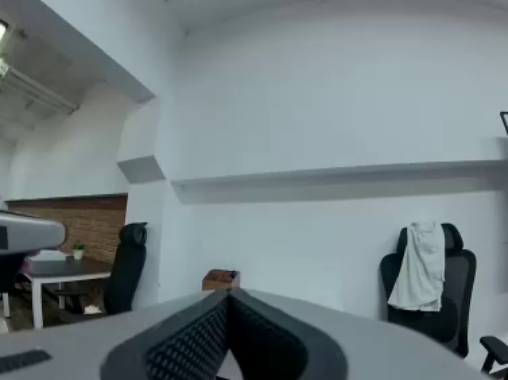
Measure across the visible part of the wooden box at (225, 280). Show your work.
Real span ≈ 21.6 cm
Endpoints: (204, 280), (239, 280)
Span in the image = 239 - 204 = 35 px
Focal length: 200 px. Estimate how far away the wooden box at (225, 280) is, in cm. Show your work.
Depth = focal length · real span / span in the image = 200 · 21.6 / 35 = 123.4 cm
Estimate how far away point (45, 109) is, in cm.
294.3
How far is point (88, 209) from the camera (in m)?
2.11
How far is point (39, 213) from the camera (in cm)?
269.9
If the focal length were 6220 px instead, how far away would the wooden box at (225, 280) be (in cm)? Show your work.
Depth = focal length · real span / span in the image = 6220 · 21.6 / 35 = 3838.6 cm
